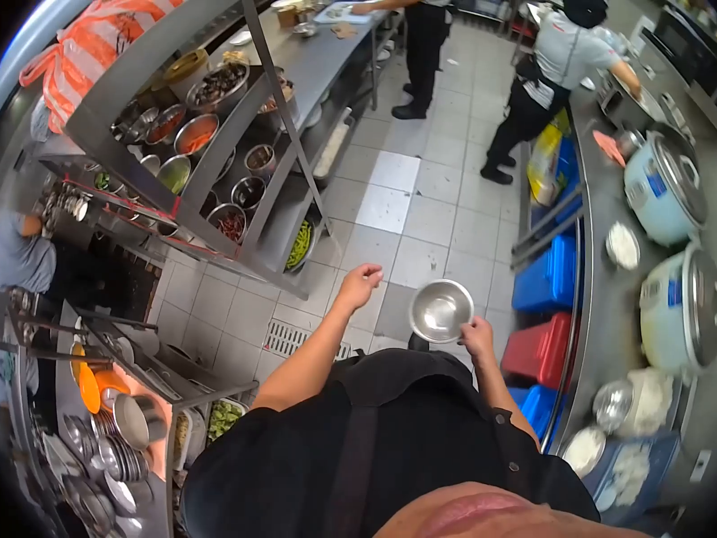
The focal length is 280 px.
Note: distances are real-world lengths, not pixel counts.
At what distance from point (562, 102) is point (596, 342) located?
3.663 feet

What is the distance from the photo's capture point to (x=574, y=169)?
1.148 metres

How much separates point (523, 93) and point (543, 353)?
4.098 ft

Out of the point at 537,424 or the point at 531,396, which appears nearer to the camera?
the point at 537,424

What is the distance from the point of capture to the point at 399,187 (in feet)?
5.544

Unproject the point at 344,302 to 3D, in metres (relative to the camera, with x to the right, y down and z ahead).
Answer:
(-0.028, 0.069, 0.559)

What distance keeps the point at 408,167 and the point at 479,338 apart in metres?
1.448

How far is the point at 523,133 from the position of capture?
125.5 cm

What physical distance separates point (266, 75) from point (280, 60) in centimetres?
88.9

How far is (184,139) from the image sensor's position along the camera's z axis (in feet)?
1.641

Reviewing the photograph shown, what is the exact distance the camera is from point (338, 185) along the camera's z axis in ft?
5.621

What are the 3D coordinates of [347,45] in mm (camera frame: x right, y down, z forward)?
(-77, -1109, 1041)

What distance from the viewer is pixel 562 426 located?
544 millimetres

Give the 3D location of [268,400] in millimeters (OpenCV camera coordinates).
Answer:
(-159, 229, 425)

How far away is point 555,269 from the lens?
0.956 meters

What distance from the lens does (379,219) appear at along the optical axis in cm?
167.5

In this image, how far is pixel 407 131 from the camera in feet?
5.987

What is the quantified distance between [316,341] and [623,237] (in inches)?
38.77

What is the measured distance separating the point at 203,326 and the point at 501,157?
7.517 feet
